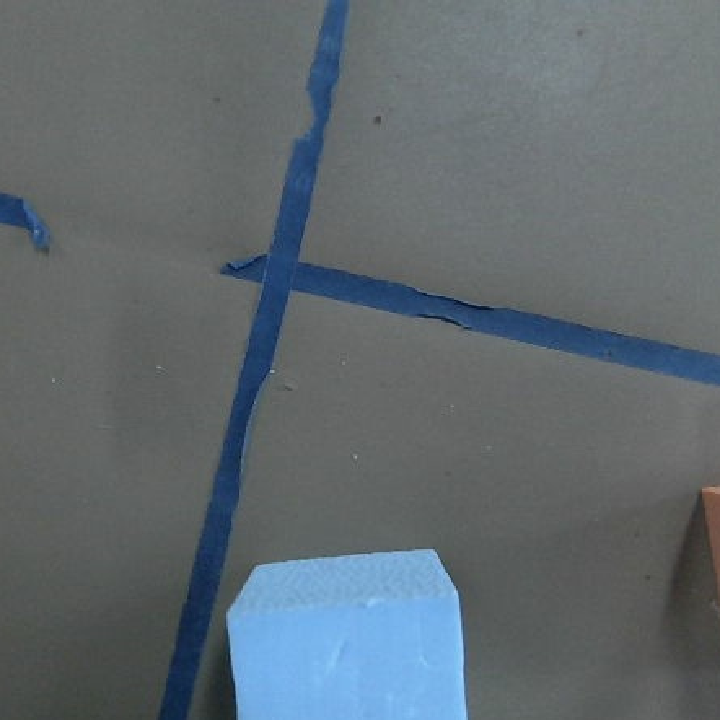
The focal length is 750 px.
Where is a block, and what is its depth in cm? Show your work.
Pixel: (344, 642)
Edge pixels: (235, 682), (461, 663)
Apparent span = √((461 - 235)² + (682 - 663)²) = 227 px
Actual span ≈ 5.7 cm
Distance = focal length · actual span / apparent span = 750 · 5.7 / 227 = 18.8 cm
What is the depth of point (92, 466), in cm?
25.1
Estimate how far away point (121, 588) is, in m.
0.250
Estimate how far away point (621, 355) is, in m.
0.248
